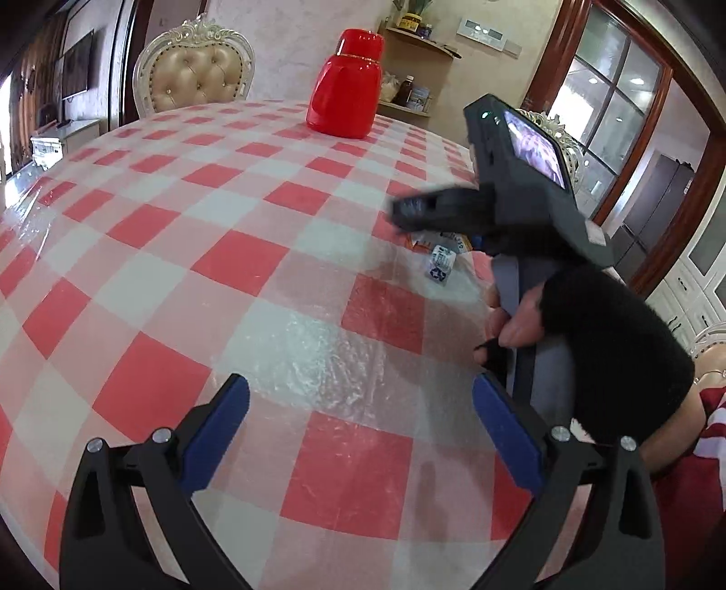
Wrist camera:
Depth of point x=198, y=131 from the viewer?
Close to 363 millimetres.
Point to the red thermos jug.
x=345, y=86
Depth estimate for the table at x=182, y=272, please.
Approximately 163 millimetres.
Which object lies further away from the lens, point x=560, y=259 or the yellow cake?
I don't see the yellow cake anywhere in the frame.
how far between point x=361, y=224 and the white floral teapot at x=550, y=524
This image doesn't seem to have a white floral teapot in it.
